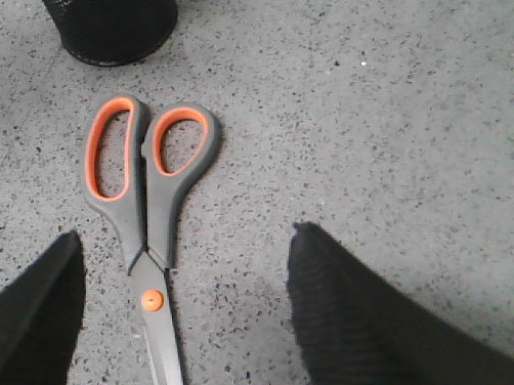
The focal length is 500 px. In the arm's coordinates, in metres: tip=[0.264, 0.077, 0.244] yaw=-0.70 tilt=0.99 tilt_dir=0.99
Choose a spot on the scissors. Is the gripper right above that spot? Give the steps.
Scissors: pixel (141, 213)
Going straight down, the gripper lands at: (248, 367)
Error right in the picture ≈ -0.046 m
Error up in the picture ≈ 0.072 m
Picture right, in the arm's axes = (cos(yaw), sin(yaw)) = (cos(-0.70), sin(-0.70)) = (0.765, -0.644)
Picture up, in the arm's axes = (-sin(yaw), cos(yaw)) = (0.644, 0.765)
Move = error right × picture right + error up × picture up = -0.046 × (0.765, -0.644) + 0.072 × (0.644, 0.765) = (0.011, 0.085) m
Target = tip + move = (0.264, 0.077) + (0.011, 0.085) = (0.275, 0.162) m
Length of the move = √(0.011² + 0.085²) = 0.086 m
Lined up (within 0.02 m)? 0.086 ≥ 0.02, so no
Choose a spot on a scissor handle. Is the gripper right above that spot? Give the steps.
Scissor handle: pixel (167, 185)
Going straight down, the gripper lands at: (248, 367)
Error right in the picture ≈ -0.033 m
Error up in the picture ≈ 0.086 m
Picture right, in the arm's axes = (cos(yaw), sin(yaw)) = (cos(-0.70), sin(-0.70)) = (0.765, -0.644)
Picture up, in the arm's axes = (-sin(yaw), cos(yaw)) = (0.644, 0.765)
Move = error right × picture right + error up × picture up = -0.033 × (0.765, -0.644) + 0.086 × (0.644, 0.765) = (0.030, 0.087) m
Target = tip + move = (0.264, 0.077) + (0.030, 0.087) = (0.294, 0.164) m
Length of the move = √(0.030² + 0.087²) = 0.092 m
Lined up (within 0.02 m)? 0.092 ≥ 0.02, so no
